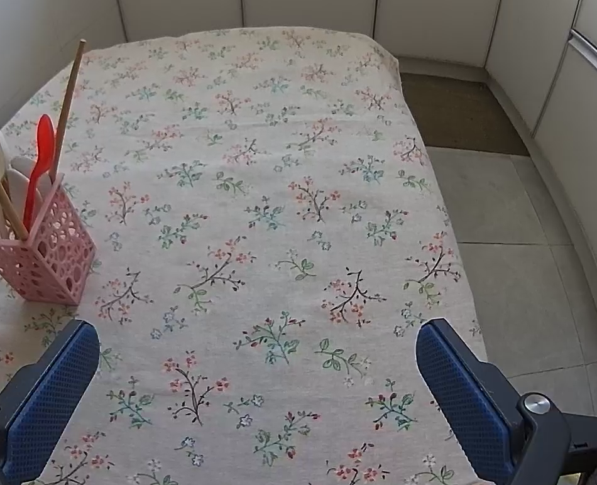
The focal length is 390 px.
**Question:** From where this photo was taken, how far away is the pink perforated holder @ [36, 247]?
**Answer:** ~24.3 centimeters

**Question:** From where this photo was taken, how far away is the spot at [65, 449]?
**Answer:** ~23.3 centimeters

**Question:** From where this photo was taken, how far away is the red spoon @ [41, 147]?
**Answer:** ~22.4 centimeters

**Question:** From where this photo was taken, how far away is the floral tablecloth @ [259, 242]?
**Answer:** ~36.6 centimeters

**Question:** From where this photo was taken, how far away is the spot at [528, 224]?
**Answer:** ~81.3 centimeters

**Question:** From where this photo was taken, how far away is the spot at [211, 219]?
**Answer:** ~38.0 centimeters

